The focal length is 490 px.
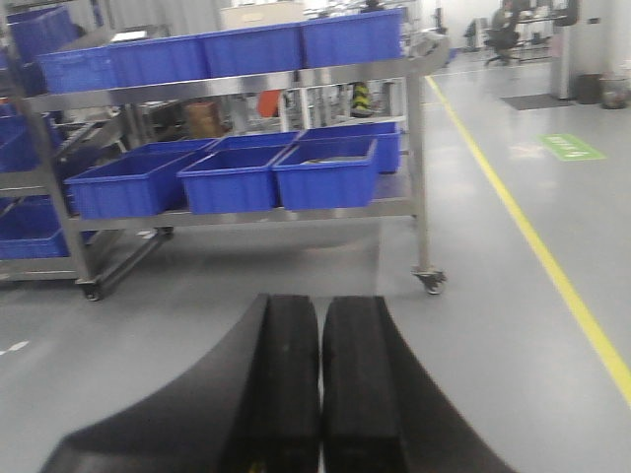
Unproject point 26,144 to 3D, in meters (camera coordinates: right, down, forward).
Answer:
(-1.128, -0.291, 2.015)

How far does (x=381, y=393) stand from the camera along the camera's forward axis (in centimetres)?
7.8

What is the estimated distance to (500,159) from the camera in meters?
3.439

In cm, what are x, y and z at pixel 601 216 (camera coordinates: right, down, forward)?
(144.0, 0.3, 238.4)

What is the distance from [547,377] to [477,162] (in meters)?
2.241

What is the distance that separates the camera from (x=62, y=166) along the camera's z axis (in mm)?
1992

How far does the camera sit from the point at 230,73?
5.876 ft

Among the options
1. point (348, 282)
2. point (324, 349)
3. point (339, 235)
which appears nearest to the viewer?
point (324, 349)

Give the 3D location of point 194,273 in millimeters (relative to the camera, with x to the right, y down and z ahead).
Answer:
(-507, 271, 2292)

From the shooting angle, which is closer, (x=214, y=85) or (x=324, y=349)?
(x=324, y=349)

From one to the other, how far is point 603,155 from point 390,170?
1.958 metres

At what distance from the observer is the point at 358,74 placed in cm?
165.9

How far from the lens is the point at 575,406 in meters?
1.296

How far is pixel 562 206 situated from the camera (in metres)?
2.542

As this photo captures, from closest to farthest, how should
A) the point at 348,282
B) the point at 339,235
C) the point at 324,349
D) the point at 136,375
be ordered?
the point at 324,349 → the point at 136,375 → the point at 348,282 → the point at 339,235

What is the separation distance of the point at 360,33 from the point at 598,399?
1299mm

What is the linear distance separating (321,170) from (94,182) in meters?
0.863

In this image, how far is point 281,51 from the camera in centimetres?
173.3

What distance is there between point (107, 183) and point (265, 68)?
733 mm

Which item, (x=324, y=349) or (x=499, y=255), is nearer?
(x=324, y=349)

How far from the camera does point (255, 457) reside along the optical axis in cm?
7.5

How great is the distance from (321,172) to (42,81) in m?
1.167
